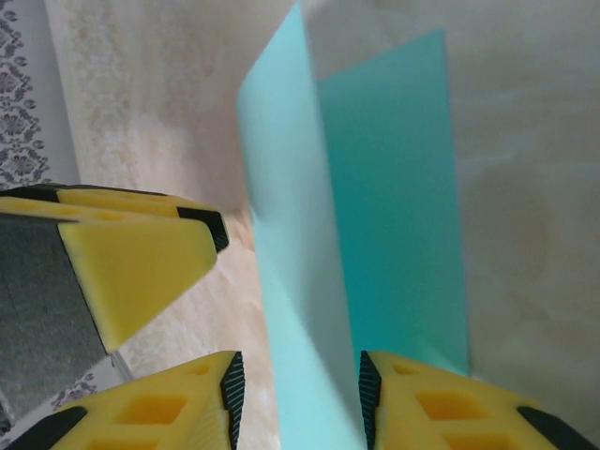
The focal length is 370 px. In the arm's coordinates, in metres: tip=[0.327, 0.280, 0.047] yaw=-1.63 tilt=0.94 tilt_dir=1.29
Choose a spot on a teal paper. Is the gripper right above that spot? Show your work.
Teal paper: at (384, 107)
Going straight down, the gripper lands at: (392, 324)
Gap right in the picture ≈ -0.007 m
Gap up in the picture ≈ 0.064 m
Picture right, in the arm's axes = (cos(yaw), sin(yaw)) = (cos(-1.63), sin(-1.63)) = (-0.059, -0.998)
Picture up, in the arm's axes = (-sin(yaw), cos(yaw)) = (0.998, -0.059)
Move = gap right × picture right + gap up × picture up = -0.007 × (-0.059, -0.998) + 0.064 × (0.998, -0.059) = (0.064, 0.003) m
Target = tip + move = (0.327, 0.280) + (0.064, 0.003) = (0.391, 0.283) m
Length of the move = √(0.064² + 0.003²) = 0.064 m
Lined up (within 0.02 m)? 0.064 ≥ 0.02, so no
